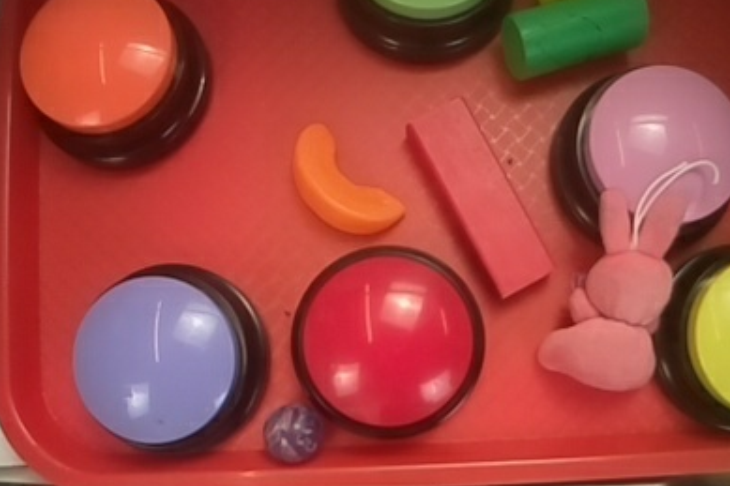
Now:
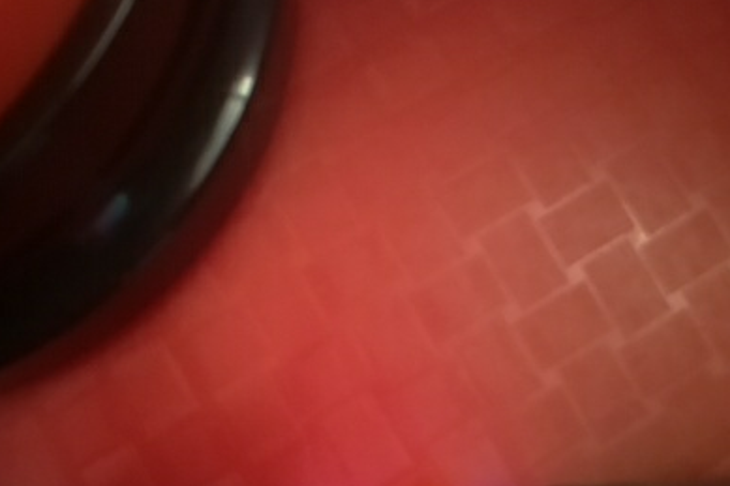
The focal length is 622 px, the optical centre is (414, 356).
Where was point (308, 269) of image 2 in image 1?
[228, 109]
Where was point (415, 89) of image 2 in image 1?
[240, 64]
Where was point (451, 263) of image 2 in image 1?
[257, 98]
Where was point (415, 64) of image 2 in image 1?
[238, 58]
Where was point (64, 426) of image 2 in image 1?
[186, 156]
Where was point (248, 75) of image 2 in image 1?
[204, 71]
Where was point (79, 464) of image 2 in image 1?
[191, 163]
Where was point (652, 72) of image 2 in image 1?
[291, 43]
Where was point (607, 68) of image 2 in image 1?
[281, 45]
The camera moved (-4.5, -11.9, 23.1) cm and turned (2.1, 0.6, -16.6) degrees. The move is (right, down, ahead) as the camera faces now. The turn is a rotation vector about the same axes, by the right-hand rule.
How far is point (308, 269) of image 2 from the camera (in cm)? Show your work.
Match in image 1: (228, 109)
Lens distortion: small
With the camera's turn undone = (228, 109) rotated by (-2.1, -0.6, 16.6) degrees = (298, 91)
Parallax in y = 91 - 269 = -178 px
Pixels from centre = 91 - 356 = -265 px
Depth = (focal length * move down - pixels from centre * move ahead) / parallax = (622 * (-11.9) - (-265) * 23.1) / (-178) = (-7401.8 - (-6121.5)) / (-178) = -1280.3 / (-178) = 7.2 cm
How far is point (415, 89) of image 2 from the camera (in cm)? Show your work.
Match in image 1: (240, 64)
Lens distortion: small
With the camera's turn undone = (240, 64) rotated by (-2.1, -0.6, 16.6) degrees = (322, 53)
Parallax in x = 322 - 415 = -93 px
Pixels from centre = 322 - 414 = -92 px
Depth = (focal length * move right - pixels from centre * move ahead) / parallax = (622 * (-4.5) - (-92) * 23.1) / (-93) = (-2799 - (-2125.2)) / (-93) = -673.8 / (-93) = 7.2 cm
